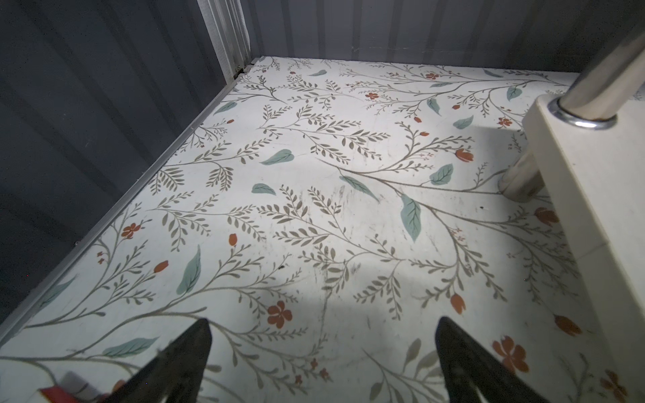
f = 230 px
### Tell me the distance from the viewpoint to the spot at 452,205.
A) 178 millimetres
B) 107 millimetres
A

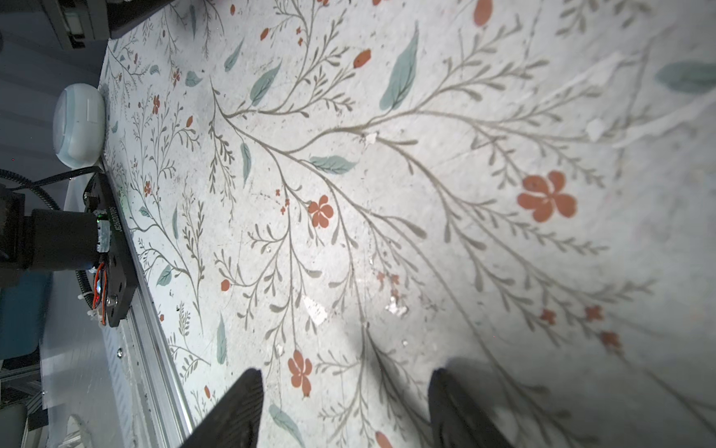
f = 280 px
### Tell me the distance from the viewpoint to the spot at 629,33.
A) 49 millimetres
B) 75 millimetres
B

